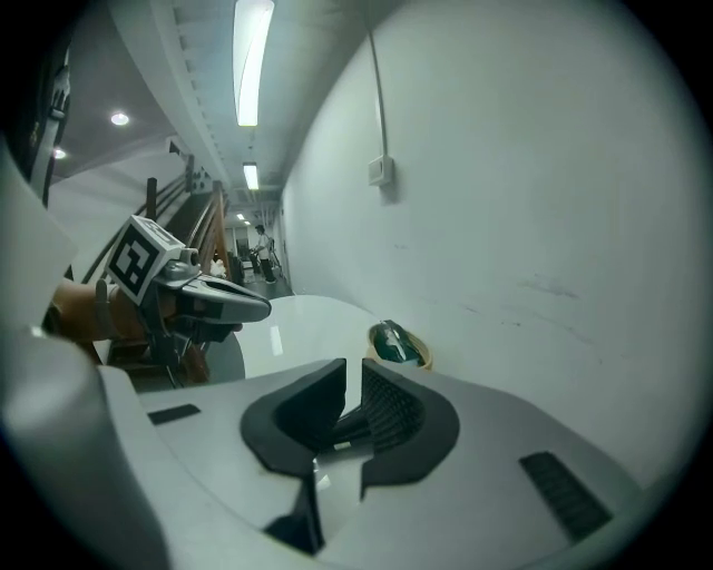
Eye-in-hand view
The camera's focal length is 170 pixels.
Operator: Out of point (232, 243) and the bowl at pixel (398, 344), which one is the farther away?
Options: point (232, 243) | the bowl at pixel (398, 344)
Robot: point (232, 243)
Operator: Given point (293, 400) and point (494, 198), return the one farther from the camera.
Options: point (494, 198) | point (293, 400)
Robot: point (494, 198)
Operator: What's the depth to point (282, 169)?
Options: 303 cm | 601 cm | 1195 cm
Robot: 303 cm
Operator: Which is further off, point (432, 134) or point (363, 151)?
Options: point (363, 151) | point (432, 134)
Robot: point (363, 151)
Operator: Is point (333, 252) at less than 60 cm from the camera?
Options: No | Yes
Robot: No
